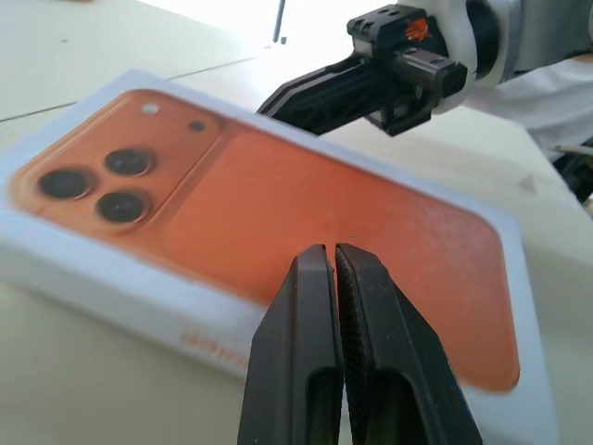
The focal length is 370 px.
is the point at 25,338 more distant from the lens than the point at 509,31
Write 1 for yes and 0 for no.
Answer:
0
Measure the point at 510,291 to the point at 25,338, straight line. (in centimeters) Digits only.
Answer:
16.3
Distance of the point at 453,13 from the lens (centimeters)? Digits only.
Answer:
16.8
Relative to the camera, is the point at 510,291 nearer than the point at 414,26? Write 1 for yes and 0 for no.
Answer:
1
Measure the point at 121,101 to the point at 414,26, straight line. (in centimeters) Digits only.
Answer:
13.4
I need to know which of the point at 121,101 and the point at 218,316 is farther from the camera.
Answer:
point at 121,101
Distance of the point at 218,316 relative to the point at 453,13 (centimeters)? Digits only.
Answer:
17.1
